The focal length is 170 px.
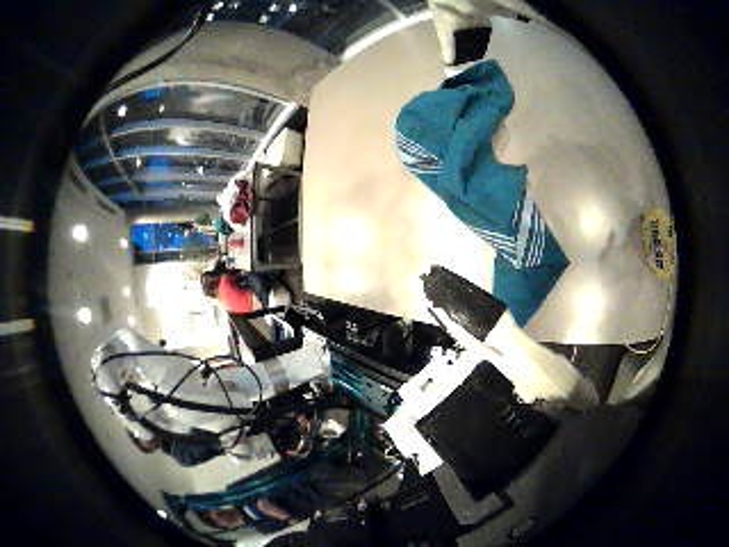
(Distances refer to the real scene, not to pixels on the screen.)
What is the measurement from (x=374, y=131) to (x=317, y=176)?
0.840 feet

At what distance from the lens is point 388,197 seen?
36.3 centimetres

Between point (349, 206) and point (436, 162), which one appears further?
point (349, 206)

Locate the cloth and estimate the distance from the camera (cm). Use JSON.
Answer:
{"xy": [484, 165], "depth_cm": 19.9}

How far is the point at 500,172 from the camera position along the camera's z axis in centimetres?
18.1

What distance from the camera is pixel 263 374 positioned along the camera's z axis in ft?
1.123

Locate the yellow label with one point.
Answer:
(659, 240)

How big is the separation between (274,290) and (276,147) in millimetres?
1733

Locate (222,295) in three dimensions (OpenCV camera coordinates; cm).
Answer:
(-147.2, 26.3, 146.6)

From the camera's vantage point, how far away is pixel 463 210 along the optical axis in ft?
0.718

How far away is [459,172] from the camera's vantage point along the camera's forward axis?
18.1 centimetres

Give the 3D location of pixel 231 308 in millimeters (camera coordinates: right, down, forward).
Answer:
(-1383, 408, 1501)

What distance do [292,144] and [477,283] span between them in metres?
2.227

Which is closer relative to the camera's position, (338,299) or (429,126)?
(429,126)

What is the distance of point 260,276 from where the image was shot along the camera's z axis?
184.8 cm

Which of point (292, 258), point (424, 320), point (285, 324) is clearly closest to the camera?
point (424, 320)

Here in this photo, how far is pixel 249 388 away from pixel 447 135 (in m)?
0.613

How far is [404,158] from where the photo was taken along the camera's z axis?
28.7 cm

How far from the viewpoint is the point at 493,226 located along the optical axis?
0.196 metres
